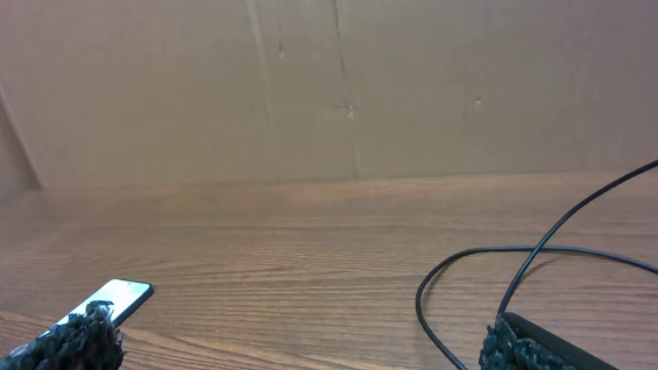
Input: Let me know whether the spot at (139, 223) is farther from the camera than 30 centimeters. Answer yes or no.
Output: Yes.
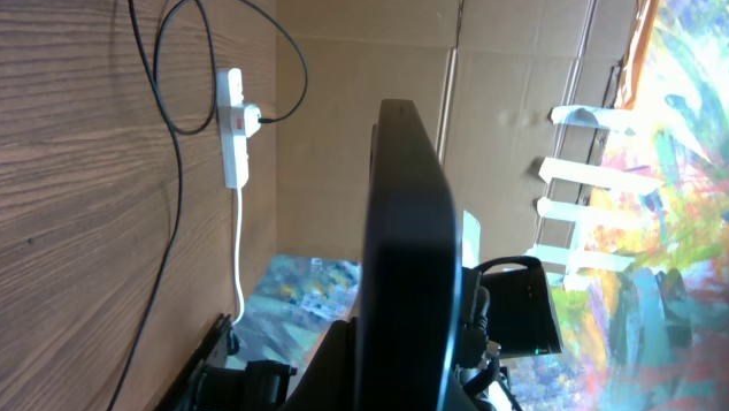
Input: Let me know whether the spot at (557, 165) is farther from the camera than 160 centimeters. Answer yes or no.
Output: No.
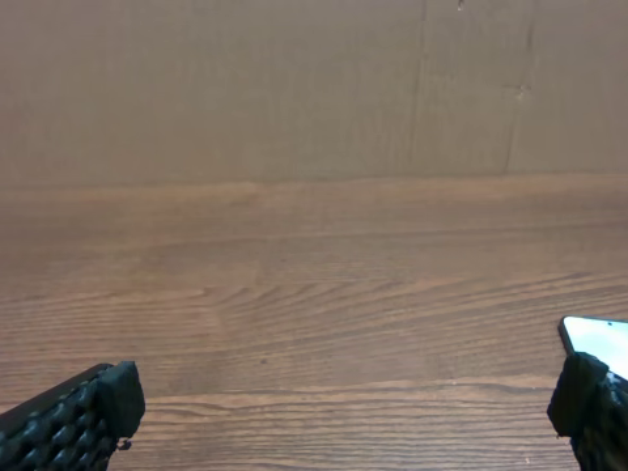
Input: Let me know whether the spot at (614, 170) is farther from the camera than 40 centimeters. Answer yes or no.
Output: Yes.
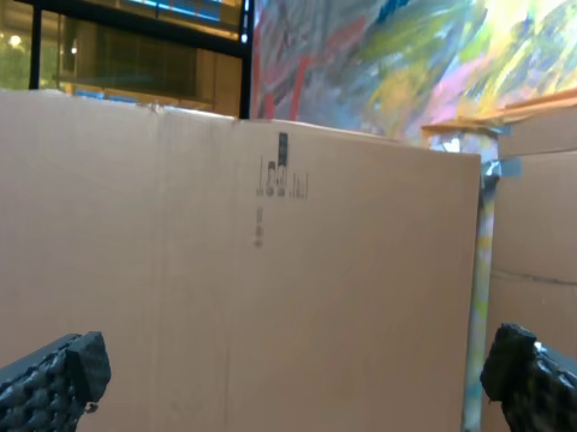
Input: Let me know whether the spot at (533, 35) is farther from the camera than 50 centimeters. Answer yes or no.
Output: Yes.
